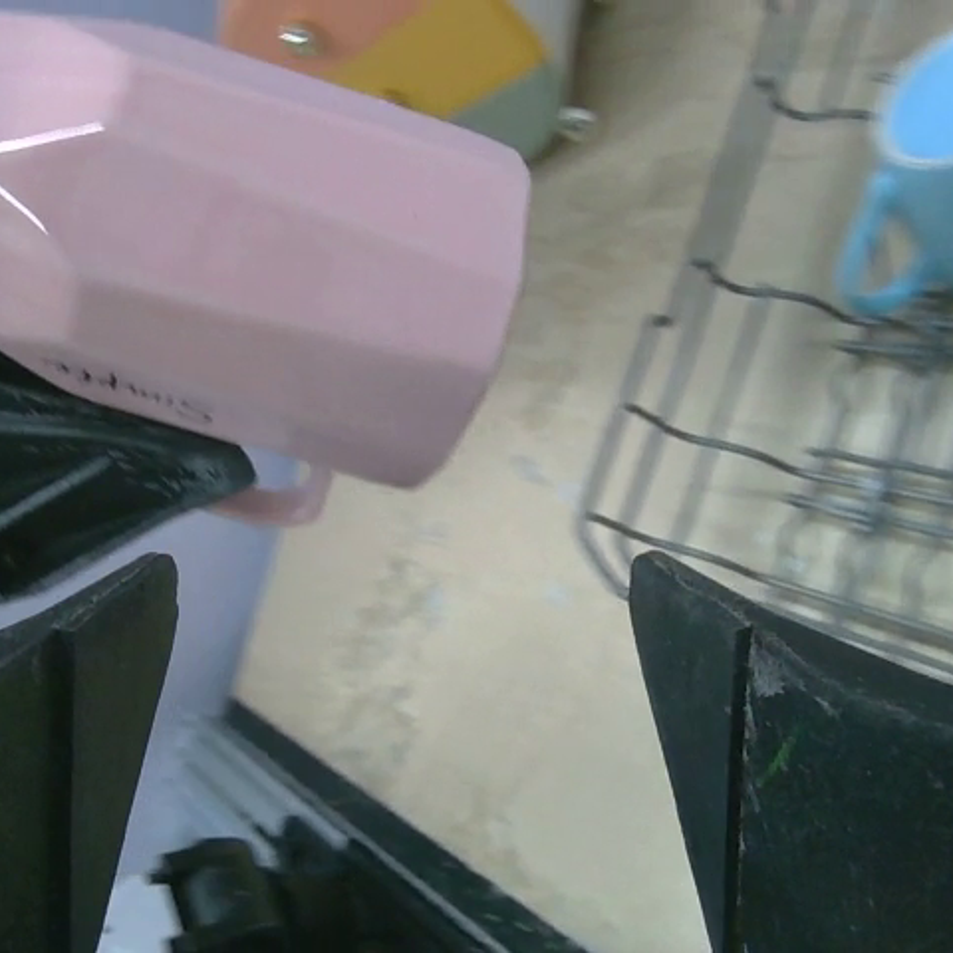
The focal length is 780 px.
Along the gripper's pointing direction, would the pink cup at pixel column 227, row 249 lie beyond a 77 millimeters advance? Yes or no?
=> No
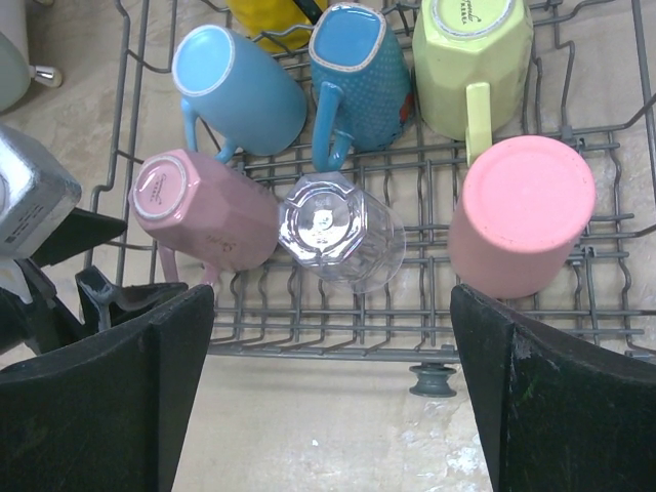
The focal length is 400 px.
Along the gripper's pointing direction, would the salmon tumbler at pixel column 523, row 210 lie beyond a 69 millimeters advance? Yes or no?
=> No
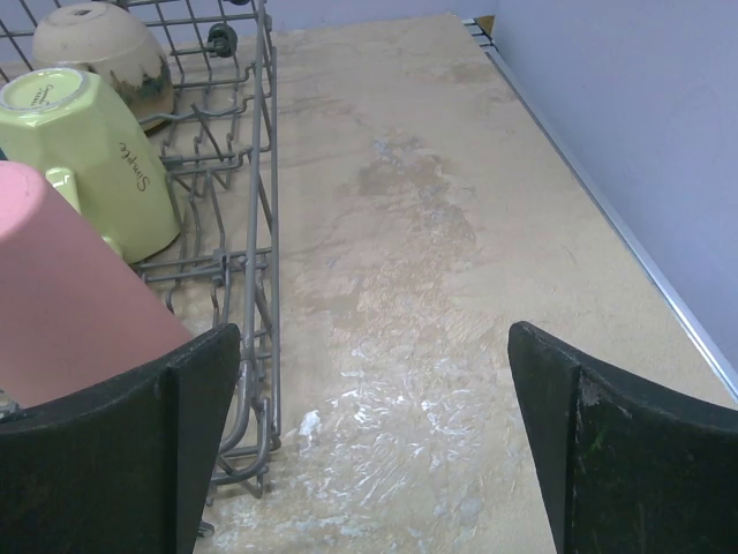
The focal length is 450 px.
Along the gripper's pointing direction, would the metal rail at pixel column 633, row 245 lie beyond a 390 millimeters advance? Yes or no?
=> No
